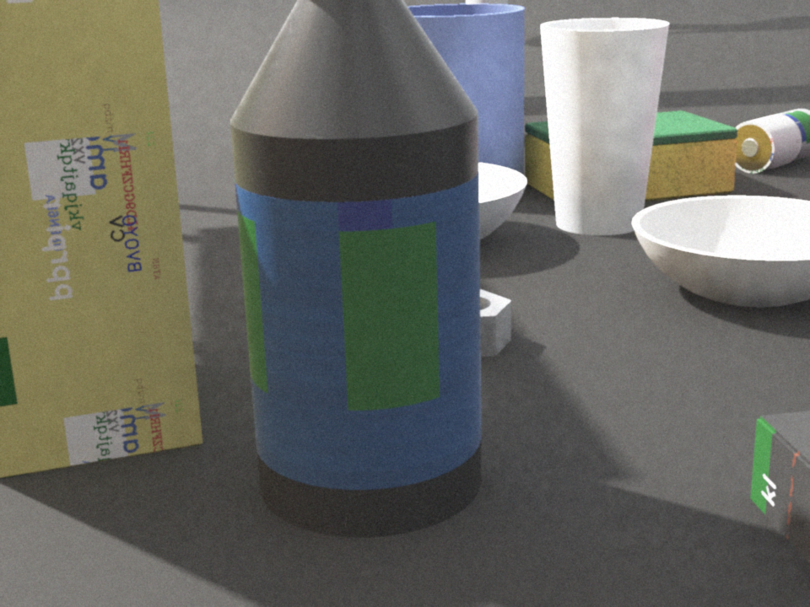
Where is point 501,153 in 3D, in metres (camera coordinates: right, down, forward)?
(0.057, -0.088, 0.659)

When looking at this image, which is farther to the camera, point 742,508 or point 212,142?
point 212,142

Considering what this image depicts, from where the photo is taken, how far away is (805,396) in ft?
1.289

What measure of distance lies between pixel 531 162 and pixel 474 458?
0.390m

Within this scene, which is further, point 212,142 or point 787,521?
point 212,142

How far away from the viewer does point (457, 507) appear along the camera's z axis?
32.3 centimetres

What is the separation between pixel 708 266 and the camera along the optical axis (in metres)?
0.457

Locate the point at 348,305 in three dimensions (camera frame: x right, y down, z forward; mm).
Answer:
(-14, 1, 290)

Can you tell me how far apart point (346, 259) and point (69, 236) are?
0.326 feet

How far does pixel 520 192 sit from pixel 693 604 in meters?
0.313

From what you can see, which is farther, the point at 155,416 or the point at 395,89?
the point at 155,416

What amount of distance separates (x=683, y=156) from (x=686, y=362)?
0.258 m

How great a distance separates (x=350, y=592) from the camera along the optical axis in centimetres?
28.8

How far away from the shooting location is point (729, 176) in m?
0.664

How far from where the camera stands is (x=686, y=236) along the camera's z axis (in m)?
0.532

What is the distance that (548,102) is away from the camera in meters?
0.588

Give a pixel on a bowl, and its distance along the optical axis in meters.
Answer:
(736, 237), 0.536 meters

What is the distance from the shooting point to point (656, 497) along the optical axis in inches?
12.95

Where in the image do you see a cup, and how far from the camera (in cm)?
(602, 117), 56.7 cm
